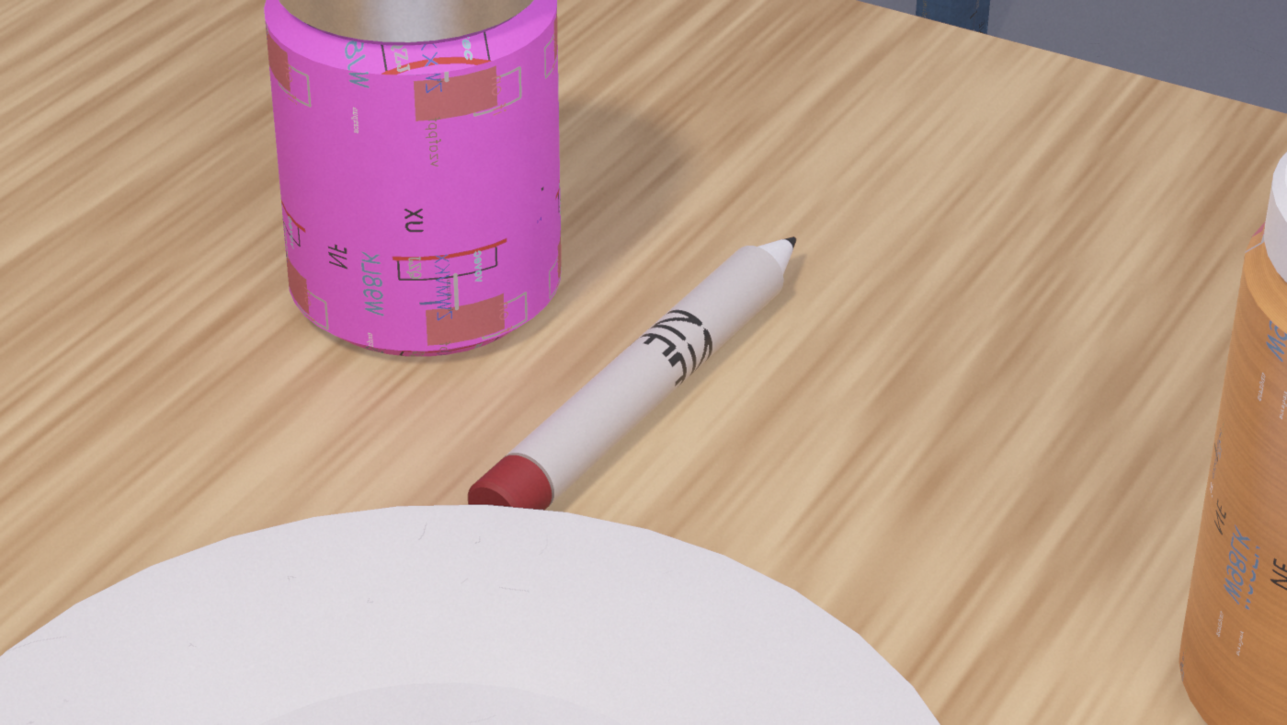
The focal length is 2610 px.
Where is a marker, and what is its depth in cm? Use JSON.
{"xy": [635, 382], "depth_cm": 62.0}
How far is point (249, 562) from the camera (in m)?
0.565
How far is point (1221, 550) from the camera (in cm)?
51.6
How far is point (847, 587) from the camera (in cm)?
58.0
